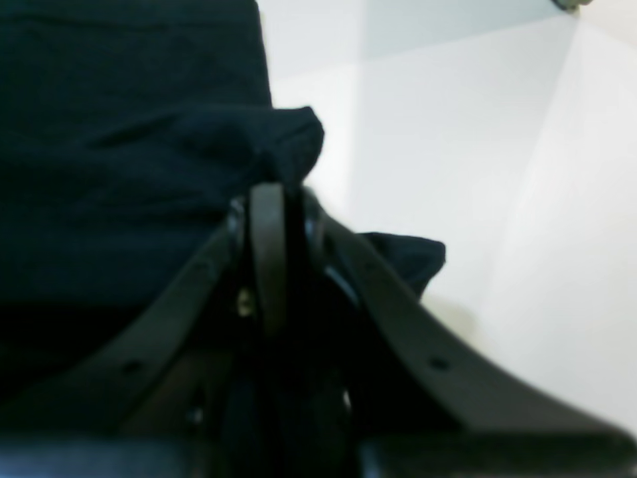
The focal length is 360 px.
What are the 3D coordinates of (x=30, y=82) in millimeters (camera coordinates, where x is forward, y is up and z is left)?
(154, 71, 131)

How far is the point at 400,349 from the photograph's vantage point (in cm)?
6.2

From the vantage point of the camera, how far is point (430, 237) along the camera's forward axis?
189mm

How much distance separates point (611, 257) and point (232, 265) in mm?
223

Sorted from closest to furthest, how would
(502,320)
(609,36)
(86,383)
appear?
(86,383)
(502,320)
(609,36)

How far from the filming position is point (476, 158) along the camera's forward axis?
20.8 cm

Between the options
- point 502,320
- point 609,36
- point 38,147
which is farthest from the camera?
point 609,36

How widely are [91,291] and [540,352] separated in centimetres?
20.7

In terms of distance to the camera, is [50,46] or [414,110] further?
[414,110]

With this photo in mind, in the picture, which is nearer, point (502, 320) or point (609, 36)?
point (502, 320)

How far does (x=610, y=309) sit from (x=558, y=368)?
4.9 centimetres

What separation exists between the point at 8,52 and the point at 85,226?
9.5cm

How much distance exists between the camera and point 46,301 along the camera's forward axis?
12.5cm

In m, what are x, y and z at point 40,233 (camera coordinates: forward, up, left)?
(0.135, 0.002, 0.111)

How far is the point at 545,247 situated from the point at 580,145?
7.3cm

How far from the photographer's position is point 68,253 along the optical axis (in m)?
0.134

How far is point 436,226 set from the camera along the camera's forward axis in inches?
7.54

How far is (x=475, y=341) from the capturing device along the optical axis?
182mm

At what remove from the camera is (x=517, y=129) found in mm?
220

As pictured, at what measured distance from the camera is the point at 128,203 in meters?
0.146

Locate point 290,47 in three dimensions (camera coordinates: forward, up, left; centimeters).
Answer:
(19.6, 10.4, 1.6)

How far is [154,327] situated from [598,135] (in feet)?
0.900
